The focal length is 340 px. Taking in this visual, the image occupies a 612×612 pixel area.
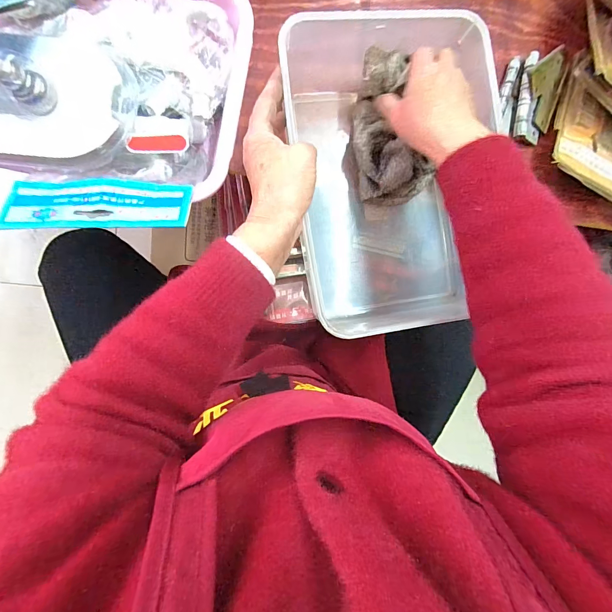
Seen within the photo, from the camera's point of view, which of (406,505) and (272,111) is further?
(272,111)

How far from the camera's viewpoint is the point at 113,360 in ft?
0.803

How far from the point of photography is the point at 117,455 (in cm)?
21.5

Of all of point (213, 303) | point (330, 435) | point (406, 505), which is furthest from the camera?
point (213, 303)

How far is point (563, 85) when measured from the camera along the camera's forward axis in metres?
0.448

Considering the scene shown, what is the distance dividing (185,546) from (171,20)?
42.8 centimetres

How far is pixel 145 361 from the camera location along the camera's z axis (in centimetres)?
24.7

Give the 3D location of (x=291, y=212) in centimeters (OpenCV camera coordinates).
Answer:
(-1.2, -7.7, 28.0)

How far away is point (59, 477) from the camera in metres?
0.195

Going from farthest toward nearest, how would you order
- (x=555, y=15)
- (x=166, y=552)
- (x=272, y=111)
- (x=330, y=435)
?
1. (x=555, y=15)
2. (x=272, y=111)
3. (x=330, y=435)
4. (x=166, y=552)

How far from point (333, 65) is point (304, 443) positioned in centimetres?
44.3

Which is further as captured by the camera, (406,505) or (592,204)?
(592,204)

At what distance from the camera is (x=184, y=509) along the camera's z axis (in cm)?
16.6

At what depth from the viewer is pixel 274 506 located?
0.176 metres

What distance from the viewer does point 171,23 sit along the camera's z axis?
33.0 cm

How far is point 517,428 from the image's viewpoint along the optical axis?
23.3 cm

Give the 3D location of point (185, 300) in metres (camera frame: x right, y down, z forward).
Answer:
(-0.091, -0.004, 0.261)

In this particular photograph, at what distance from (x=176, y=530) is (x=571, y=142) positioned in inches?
22.41

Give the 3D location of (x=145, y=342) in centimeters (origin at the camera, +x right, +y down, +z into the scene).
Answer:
(-11.7, 2.7, 24.9)

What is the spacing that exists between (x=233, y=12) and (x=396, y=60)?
0.168 metres

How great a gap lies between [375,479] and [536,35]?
1.965 ft

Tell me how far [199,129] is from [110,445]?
12.13 inches

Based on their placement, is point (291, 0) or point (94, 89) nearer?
point (94, 89)
